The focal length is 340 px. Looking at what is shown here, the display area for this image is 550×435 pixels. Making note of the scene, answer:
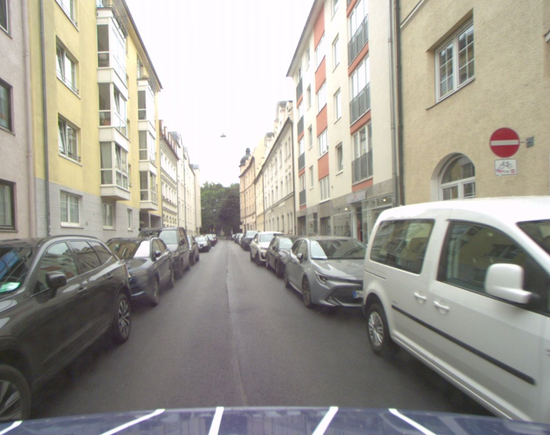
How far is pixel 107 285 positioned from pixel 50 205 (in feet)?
24.9

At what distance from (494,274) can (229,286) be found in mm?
8415

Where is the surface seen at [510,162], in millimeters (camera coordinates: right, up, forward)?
(4297, 994, 7237)

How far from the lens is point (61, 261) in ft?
11.7

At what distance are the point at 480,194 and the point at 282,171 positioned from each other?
27420 millimetres

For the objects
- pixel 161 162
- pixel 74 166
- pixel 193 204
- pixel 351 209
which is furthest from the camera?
pixel 193 204

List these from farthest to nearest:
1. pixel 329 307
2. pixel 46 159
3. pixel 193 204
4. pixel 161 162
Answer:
1. pixel 193 204
2. pixel 161 162
3. pixel 46 159
4. pixel 329 307

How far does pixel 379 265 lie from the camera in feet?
14.9

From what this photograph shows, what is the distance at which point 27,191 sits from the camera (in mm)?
8754

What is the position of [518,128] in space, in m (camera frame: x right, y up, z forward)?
(4.63, 1.71, 7.60)

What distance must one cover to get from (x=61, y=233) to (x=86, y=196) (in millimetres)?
2616

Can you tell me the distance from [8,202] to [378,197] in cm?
1236

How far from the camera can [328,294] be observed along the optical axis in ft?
20.3

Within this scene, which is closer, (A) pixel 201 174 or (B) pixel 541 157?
(B) pixel 541 157

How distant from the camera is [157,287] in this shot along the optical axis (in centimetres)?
757

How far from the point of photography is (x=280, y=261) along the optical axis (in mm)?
11660

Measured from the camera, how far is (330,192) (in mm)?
19518

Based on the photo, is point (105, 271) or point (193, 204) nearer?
point (105, 271)

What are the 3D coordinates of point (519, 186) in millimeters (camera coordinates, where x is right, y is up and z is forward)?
(4705, 563, 7597)

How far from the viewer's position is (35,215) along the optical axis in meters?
9.10

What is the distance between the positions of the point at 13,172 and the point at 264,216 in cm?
4491

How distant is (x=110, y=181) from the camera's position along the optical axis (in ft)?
48.5

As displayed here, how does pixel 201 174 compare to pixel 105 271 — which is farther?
pixel 201 174
